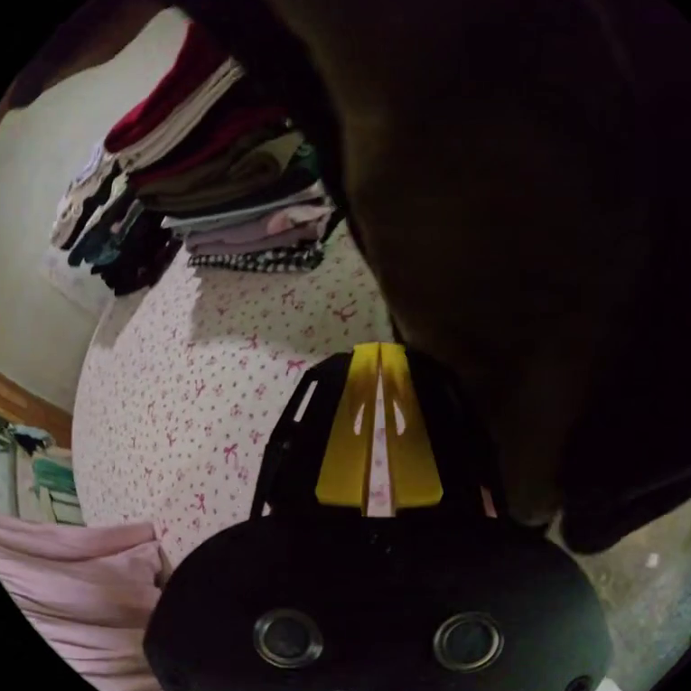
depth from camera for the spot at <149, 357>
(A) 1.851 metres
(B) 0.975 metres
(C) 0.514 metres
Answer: (C) 0.514 metres
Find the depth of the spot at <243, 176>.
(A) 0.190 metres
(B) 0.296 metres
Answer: (B) 0.296 metres
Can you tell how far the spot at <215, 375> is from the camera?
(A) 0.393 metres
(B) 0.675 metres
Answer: (A) 0.393 metres
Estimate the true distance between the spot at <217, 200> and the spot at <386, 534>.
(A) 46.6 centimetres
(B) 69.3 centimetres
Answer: (A) 46.6 centimetres
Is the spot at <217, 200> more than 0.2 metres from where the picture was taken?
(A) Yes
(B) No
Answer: (A) Yes
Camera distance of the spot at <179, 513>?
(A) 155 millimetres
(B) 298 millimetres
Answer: (B) 298 millimetres
